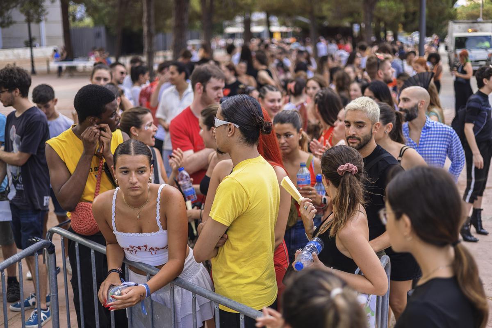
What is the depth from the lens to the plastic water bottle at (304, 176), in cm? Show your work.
Opposite edges: (302, 162), (303, 186)
Physical size across the view ≈ 21.0 cm
Apparent size = √((303 - 302)² + (186 - 162)²) = 24 px
Focal length ≈ 500 px
Depth = focal length · physical size / apparent size = 500 · 21.0 / 24 = 437.5 cm
